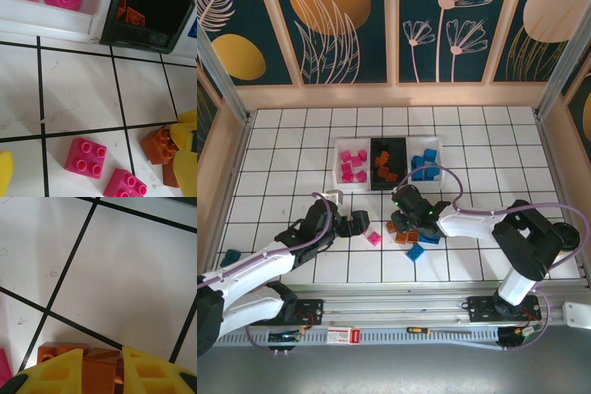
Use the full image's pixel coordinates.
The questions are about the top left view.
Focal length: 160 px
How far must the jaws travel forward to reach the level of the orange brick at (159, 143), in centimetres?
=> Around 7.7 cm
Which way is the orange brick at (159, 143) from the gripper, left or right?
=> Right
